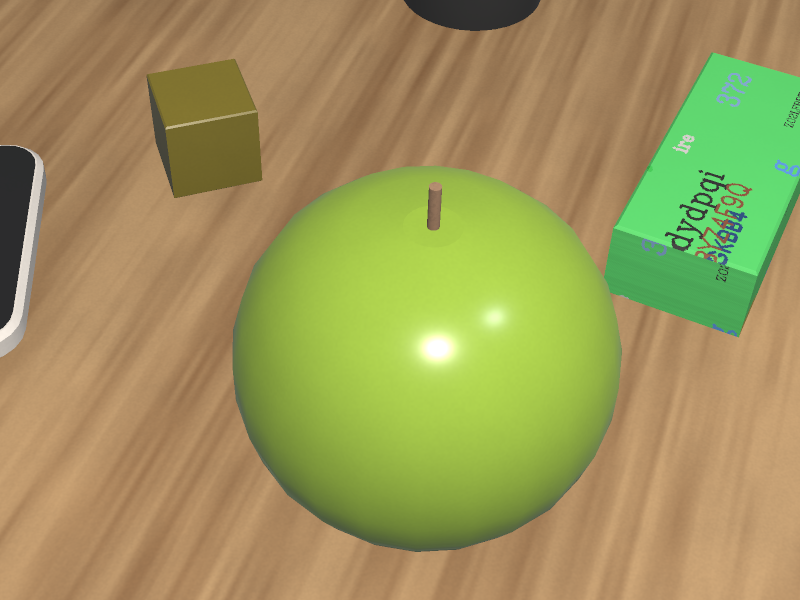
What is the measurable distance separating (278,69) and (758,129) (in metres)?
0.148

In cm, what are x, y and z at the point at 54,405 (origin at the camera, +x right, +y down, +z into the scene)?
(-8.3, 2.5, 32.2)

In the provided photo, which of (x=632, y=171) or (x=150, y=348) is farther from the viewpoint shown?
(x=632, y=171)

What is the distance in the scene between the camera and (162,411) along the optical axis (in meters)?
0.321

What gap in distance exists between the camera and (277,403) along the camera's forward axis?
25.7cm

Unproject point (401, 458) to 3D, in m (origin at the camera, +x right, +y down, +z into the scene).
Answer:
(0.000, 0.029, 0.248)

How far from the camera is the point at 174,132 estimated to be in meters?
0.358

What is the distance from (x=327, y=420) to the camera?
9.86 inches

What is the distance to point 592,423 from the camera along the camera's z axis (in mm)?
263

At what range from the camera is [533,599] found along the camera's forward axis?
11.33 inches

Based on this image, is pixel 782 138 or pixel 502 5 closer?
pixel 782 138

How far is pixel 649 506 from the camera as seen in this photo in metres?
0.305

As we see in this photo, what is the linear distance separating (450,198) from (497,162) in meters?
0.127

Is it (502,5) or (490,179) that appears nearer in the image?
(490,179)

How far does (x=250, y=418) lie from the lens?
0.269 metres

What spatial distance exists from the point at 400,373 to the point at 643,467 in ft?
0.303

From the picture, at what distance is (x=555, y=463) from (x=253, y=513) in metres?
0.078
